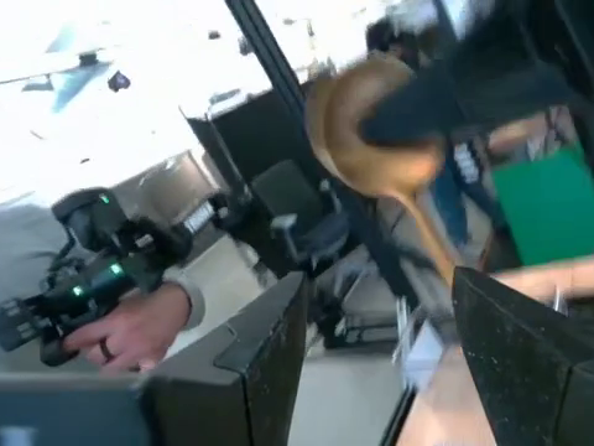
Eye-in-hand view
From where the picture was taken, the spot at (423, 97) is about 0.15 m away.
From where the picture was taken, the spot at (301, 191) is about 3.11 m away.
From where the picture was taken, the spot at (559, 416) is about 0.06 m away.
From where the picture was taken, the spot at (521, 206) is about 1.83 m away.
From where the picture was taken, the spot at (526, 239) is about 1.89 m away.
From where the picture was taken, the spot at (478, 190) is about 2.12 m away.
